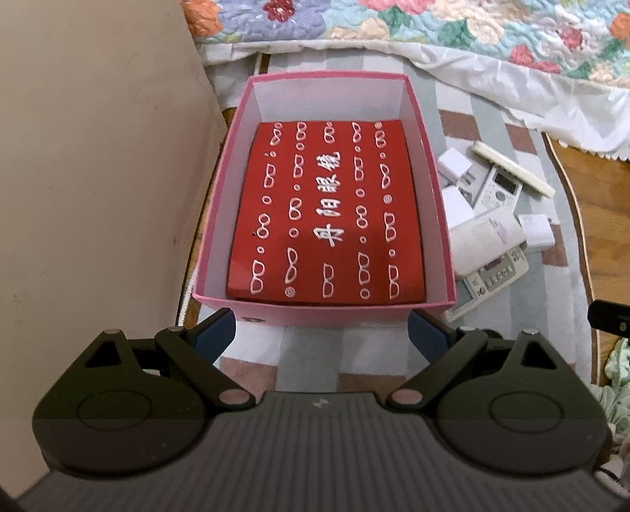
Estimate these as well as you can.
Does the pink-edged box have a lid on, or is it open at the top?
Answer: Open at the top
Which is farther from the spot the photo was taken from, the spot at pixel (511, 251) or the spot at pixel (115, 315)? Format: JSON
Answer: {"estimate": "spot at pixel (511, 251)"}
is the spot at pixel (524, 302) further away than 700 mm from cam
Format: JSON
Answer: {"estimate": false}
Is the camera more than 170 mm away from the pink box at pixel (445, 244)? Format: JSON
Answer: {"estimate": true}
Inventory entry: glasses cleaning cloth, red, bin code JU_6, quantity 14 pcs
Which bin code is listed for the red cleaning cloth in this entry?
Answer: JU_6
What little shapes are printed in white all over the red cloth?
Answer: Eyeglasses
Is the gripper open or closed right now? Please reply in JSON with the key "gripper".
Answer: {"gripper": "open"}
